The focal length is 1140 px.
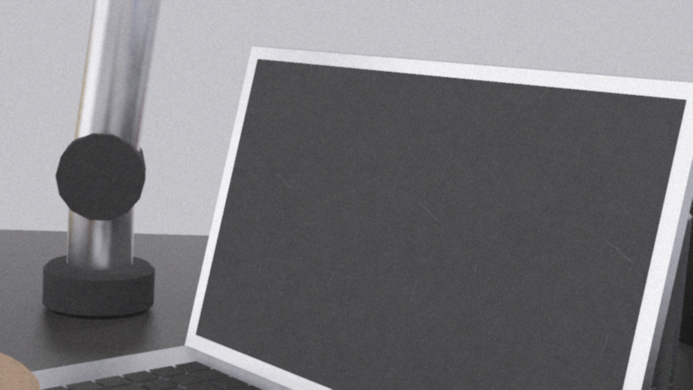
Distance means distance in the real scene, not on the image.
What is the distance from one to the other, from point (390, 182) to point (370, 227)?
29mm

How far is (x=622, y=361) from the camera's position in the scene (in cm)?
52.9

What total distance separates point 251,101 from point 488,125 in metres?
0.20

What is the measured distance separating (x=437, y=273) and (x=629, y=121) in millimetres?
136

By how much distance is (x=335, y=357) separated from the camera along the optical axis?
661 mm

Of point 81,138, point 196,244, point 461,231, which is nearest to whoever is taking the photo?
point 461,231

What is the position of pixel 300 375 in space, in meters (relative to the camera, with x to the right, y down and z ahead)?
(-0.027, 0.108, 0.679)

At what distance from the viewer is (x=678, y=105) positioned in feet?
1.74

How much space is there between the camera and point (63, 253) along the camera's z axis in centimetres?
108.7

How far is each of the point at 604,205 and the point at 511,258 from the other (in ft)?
0.19

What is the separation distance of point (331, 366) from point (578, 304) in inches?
6.73

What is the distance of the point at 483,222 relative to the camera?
1.970ft

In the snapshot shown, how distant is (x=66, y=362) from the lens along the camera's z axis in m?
0.75

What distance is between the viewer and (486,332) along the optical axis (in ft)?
1.93

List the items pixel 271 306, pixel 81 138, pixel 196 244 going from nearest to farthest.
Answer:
pixel 271 306, pixel 81 138, pixel 196 244

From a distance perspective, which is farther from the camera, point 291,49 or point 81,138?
point 81,138

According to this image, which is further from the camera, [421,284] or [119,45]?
[119,45]

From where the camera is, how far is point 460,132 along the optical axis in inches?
24.47

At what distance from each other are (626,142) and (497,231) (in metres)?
0.09

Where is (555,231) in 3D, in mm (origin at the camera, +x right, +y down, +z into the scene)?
(104, 18, 567)

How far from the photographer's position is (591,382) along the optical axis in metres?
0.54

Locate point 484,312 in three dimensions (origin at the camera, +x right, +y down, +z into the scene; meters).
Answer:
(0.072, 0.061, 0.590)

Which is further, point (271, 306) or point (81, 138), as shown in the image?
point (81, 138)
